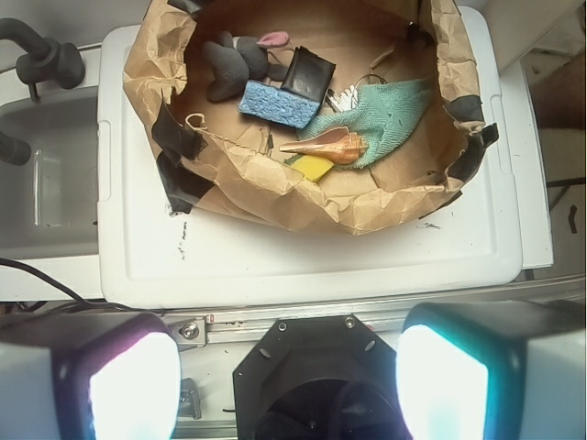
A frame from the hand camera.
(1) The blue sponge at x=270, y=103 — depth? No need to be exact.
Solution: I'd estimate 26cm.
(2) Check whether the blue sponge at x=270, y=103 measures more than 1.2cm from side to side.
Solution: yes
